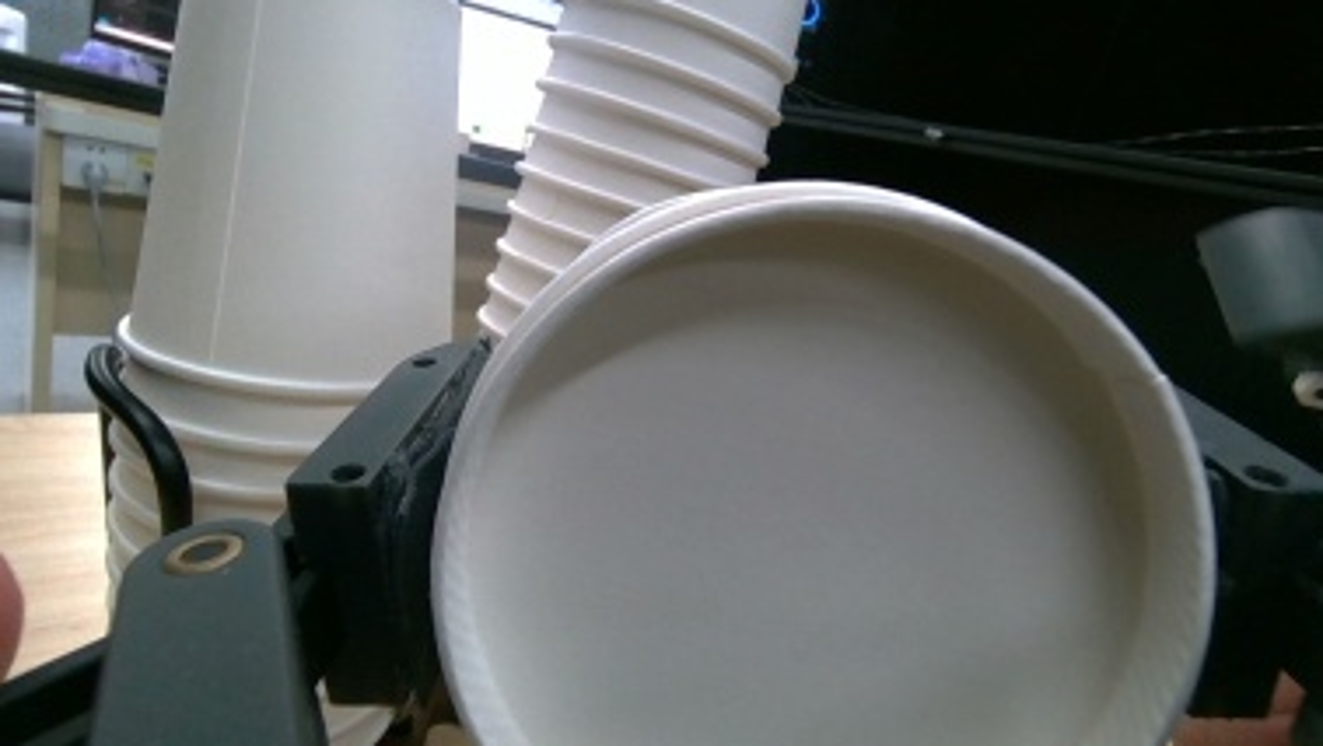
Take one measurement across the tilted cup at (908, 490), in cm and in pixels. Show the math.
Physical size ≈ 7.4 cm
Edges: (446, 490), (1205, 490)
Size in pixels = 1205 - 446 = 759 px
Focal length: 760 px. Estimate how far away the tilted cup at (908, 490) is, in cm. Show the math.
Distance from the camera = focal length · physical size / size in pixels = 760 · 7.4 / 759 = 7.4 cm
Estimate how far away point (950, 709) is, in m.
0.078
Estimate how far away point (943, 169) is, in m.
1.248
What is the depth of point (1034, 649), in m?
0.078
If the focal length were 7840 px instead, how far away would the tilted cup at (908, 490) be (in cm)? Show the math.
Distance from the camera = focal length · physical size / size in pixels = 7840 · 7.4 / 759 = 76.4 cm
